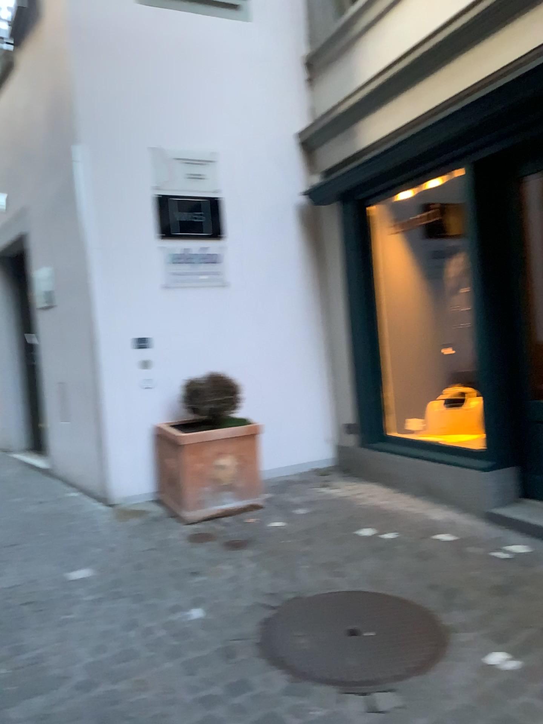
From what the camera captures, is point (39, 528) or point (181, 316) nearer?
point (39, 528)

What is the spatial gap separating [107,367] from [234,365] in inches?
36.7

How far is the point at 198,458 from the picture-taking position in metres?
3.85

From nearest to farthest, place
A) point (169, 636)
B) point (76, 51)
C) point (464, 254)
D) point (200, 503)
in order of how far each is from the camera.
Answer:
point (169, 636), point (464, 254), point (200, 503), point (76, 51)

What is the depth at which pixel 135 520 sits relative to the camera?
383 centimetres

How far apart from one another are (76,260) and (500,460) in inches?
118

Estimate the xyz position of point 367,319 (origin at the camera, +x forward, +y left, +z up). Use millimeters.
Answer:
(4566, -737, 261)

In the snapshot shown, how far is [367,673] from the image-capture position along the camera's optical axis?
2.08 meters

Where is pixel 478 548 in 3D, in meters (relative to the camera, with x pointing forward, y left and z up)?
(3.00, -1.03, -0.97)

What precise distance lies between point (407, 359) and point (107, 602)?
265 centimetres

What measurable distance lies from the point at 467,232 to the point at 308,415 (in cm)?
190

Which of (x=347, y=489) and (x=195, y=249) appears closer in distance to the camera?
(x=347, y=489)

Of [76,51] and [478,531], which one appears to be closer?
[478,531]

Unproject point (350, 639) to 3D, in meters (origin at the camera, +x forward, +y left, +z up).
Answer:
(2.30, -0.31, -1.09)

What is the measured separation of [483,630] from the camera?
2.27 m

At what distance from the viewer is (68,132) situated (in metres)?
4.06

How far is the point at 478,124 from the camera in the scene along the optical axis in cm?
315

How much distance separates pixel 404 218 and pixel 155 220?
6.32ft

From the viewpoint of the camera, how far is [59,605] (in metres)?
2.72

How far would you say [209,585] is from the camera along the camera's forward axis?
9.30 feet

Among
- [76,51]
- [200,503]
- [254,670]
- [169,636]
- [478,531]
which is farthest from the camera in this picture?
[76,51]

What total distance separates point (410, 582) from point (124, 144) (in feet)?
11.0

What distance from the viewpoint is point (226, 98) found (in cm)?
454
